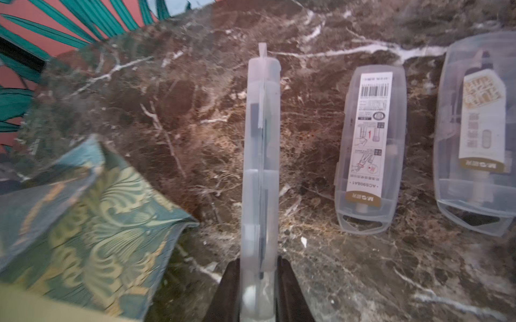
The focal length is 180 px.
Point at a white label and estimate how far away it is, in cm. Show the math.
Location: (371, 120)
Opposite edges: (362, 203), (375, 73)
Size in pixels = √((375 − 362)² + (203 − 73)²) = 131 px
Real size ≈ 10.9 cm
Distance from the camera = focal length × real size / size in pixels = 180 × 10.9 / 131 = 15.0 cm
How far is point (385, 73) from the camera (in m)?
0.159
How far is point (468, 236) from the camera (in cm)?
13.0
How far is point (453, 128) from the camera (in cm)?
13.5
